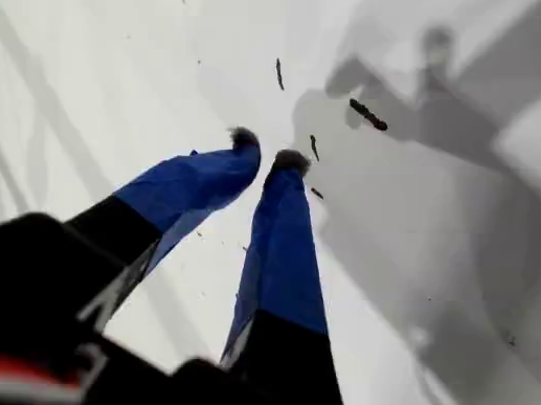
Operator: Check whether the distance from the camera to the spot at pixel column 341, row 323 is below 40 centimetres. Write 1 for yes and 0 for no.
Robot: 1
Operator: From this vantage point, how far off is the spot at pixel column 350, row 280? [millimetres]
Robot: About 191 millimetres.
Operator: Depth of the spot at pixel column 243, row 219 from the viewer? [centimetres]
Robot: About 22.5 centimetres.
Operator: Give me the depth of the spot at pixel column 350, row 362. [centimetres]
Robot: About 20.3 centimetres.
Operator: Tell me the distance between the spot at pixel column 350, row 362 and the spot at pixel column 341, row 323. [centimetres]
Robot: About 1.6 centimetres.
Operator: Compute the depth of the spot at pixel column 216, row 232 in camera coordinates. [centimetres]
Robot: About 24.2 centimetres.
